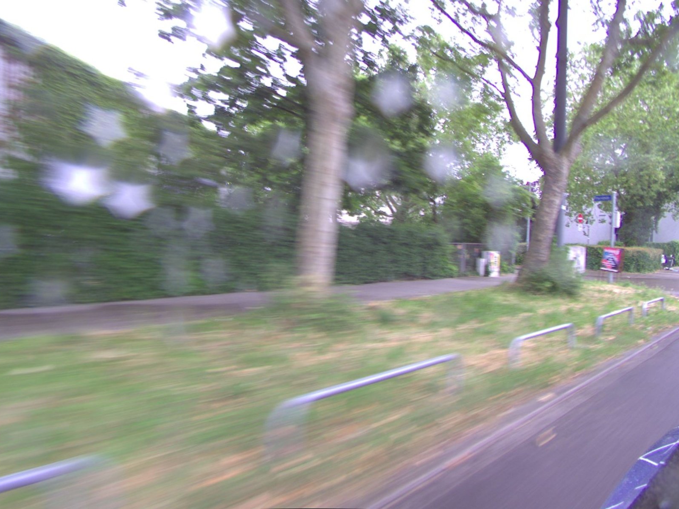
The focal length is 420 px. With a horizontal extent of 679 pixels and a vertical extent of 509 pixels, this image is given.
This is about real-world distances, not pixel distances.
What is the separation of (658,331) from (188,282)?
30.5 feet

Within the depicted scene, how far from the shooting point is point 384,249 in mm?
13452

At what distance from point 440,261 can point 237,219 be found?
846 centimetres

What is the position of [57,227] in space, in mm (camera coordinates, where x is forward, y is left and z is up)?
(7258, 5055, 474)

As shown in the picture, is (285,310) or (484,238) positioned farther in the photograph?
(484,238)

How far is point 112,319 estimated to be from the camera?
6223 millimetres

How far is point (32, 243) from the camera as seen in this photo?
6.96m

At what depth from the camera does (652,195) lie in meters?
25.6

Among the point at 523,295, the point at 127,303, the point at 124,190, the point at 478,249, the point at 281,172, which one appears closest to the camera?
the point at 127,303

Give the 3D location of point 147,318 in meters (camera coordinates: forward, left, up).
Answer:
(5.68, 2.65, -0.85)

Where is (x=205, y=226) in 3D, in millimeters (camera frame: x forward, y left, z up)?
(8996, 2916, 581)

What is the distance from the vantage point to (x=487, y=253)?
1786 cm

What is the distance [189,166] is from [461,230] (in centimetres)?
1283

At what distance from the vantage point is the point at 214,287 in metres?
9.34

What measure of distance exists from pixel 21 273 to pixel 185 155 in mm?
4244

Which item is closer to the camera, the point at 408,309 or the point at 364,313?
the point at 364,313

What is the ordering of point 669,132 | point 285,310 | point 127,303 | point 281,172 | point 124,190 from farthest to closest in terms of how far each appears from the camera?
point 669,132, point 281,172, point 124,190, point 127,303, point 285,310

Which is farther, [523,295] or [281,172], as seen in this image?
[281,172]

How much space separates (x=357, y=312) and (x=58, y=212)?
5.59 m

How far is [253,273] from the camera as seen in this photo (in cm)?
1005

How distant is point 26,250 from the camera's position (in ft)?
22.3

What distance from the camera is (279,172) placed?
12.9 meters

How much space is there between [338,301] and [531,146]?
954 centimetres
